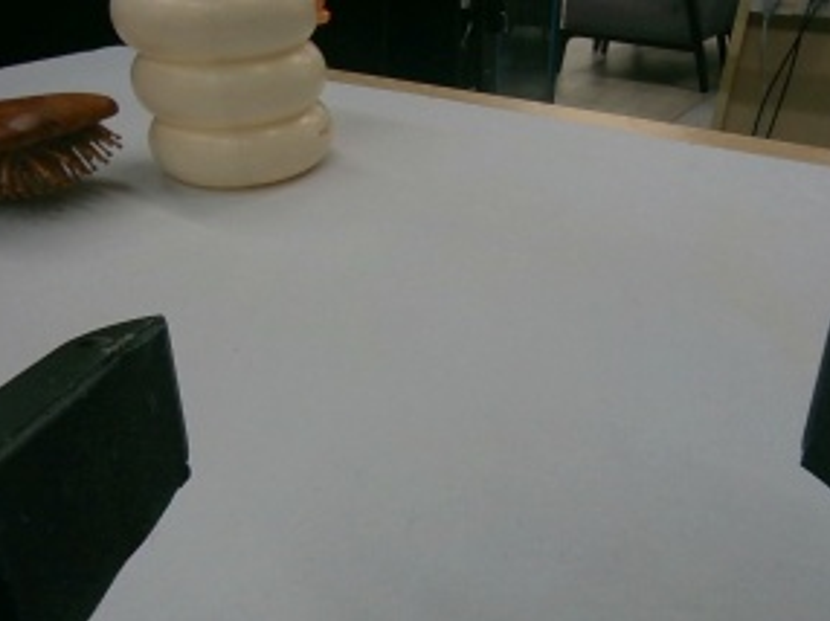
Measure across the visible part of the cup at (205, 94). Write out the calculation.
True span ≈ 9.4 cm
Edge pixels: (137, 94), (320, 94)
Apparent span = 320 - 137 = 183 px
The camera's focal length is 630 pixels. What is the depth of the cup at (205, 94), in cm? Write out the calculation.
Depth = focal length * true span / apparent span = 630 * 9.4 / 183 = 32.4 cm
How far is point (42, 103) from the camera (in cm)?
31.3
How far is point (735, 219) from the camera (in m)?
0.309
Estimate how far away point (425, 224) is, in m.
0.310
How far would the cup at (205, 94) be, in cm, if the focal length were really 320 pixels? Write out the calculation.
Depth = focal length * true span / apparent span = 320 * 9.4 / 183 = 16.4 cm
